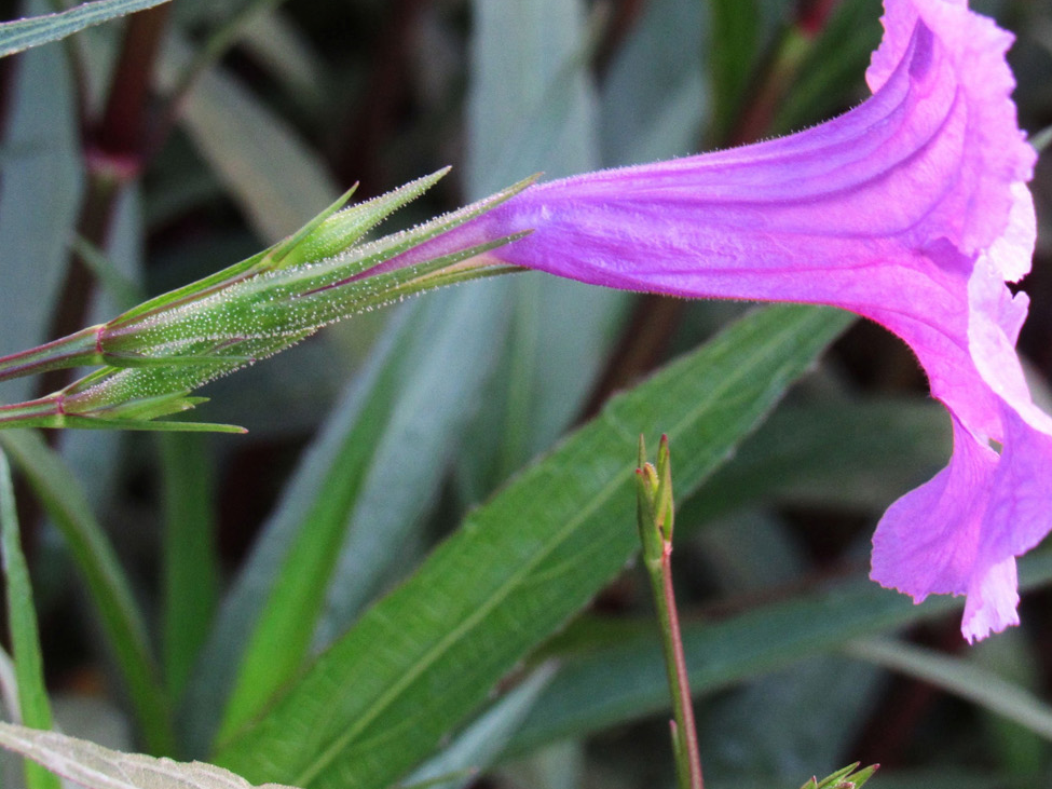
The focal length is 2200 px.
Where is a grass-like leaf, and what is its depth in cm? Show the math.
Position in the image: (517, 569)
Edges: (254, 778), (834, 311)
Apparent size = sqrt((834 - 254)**2 + (778 - 311)**2) = 745 px
True size ~ 4.5 cm
Distance = focal length * true size / apparent size = 2200 * 4.5 / 745 = 13.3 cm
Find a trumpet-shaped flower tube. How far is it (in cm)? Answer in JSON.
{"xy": [875, 231], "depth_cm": 11.3}
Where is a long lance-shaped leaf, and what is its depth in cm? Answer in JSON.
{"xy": [765, 644], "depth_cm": 16.6}
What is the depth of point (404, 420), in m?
0.166
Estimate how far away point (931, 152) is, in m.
0.112
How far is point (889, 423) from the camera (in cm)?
21.0
